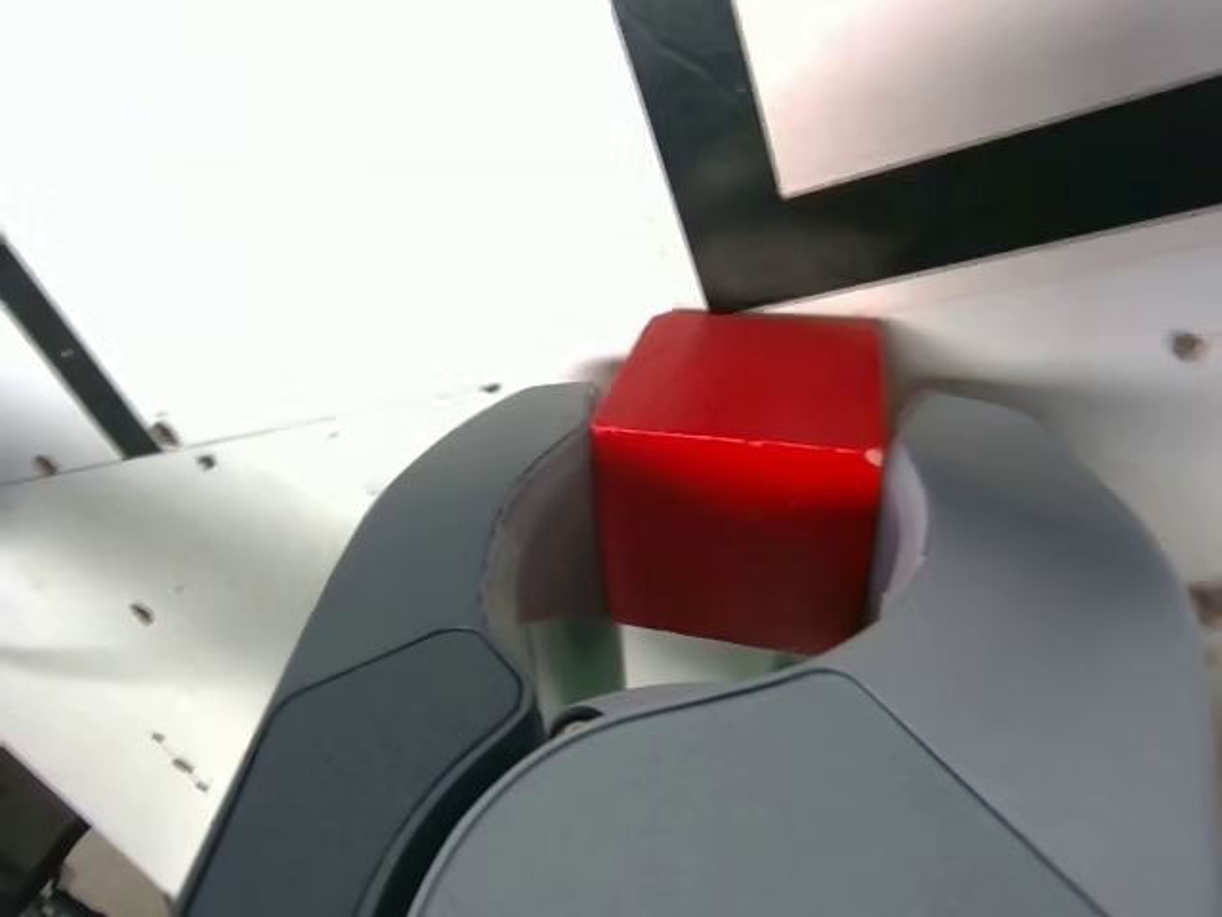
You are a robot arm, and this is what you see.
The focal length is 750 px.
Q1. Can the hand, opened 70mm, get around the red cube?
a. No b. Yes
A1. b

